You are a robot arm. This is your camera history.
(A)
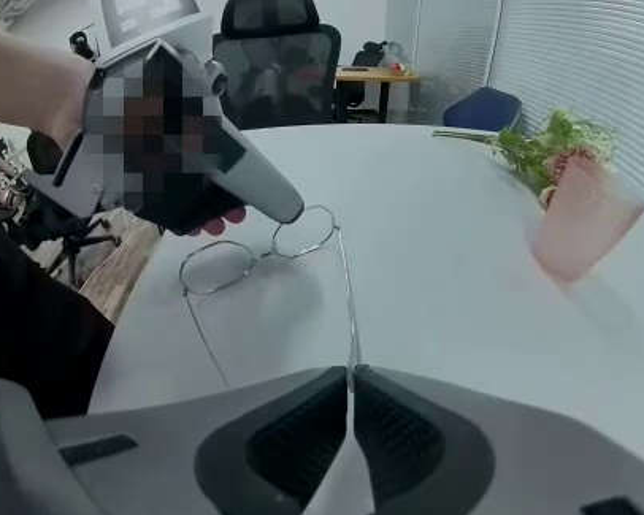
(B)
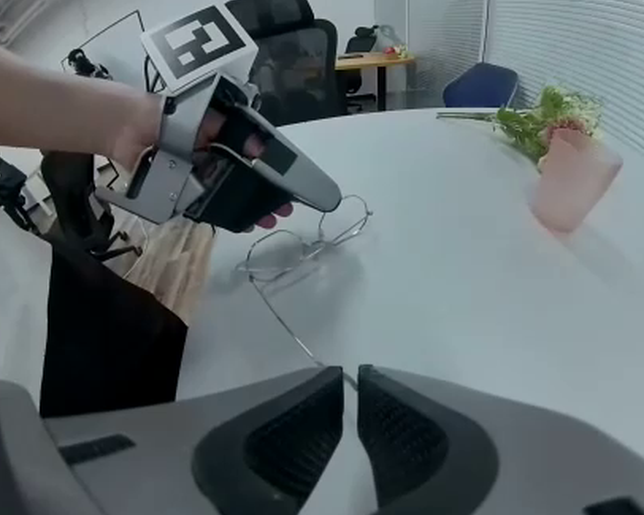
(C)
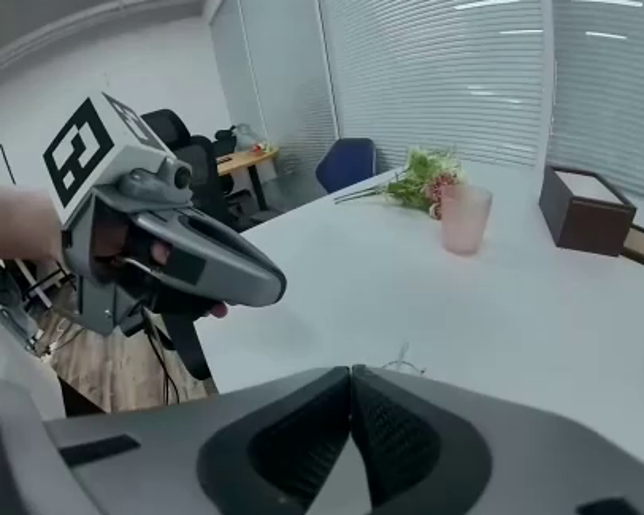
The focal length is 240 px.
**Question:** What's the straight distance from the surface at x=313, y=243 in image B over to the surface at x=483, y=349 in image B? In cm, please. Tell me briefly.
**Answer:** 18.2 cm

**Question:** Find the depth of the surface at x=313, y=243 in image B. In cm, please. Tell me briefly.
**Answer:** I'd say 24.9 cm.

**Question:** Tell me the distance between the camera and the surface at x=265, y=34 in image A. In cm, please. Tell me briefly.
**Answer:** 67.9 cm or so.

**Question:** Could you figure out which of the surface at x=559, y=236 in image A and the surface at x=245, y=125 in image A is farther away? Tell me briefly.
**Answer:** The surface at x=245, y=125 in image A sits farther back.

